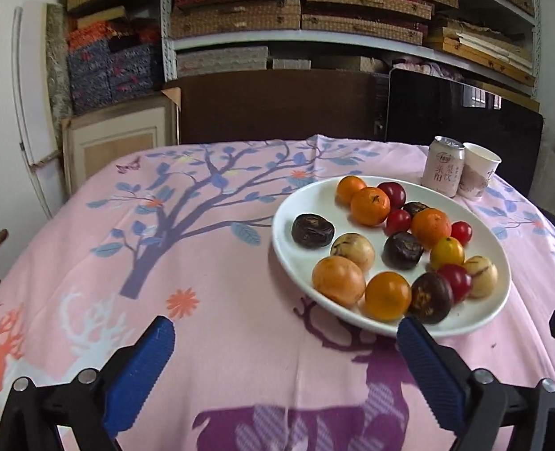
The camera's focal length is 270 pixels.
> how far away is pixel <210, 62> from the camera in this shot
100.4 cm
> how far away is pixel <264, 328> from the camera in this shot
20.4 cm
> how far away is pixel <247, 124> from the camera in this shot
108.5 cm
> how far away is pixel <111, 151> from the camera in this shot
104.6 cm
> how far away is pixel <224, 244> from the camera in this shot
29.1 cm
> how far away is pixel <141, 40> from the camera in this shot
100.9 cm
